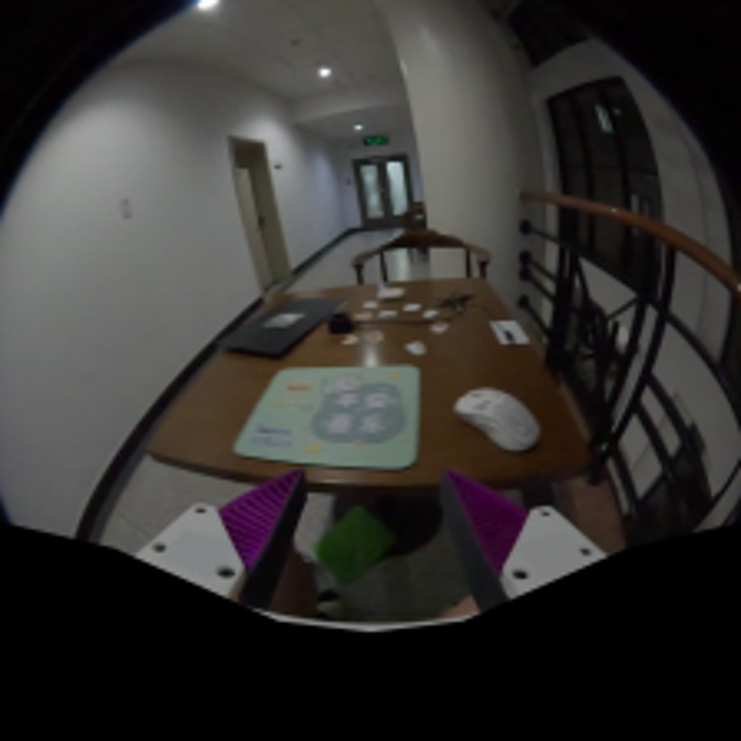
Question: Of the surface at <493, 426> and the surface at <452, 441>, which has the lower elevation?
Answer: surface at <452, 441>

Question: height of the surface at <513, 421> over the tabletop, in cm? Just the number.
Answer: 2.8

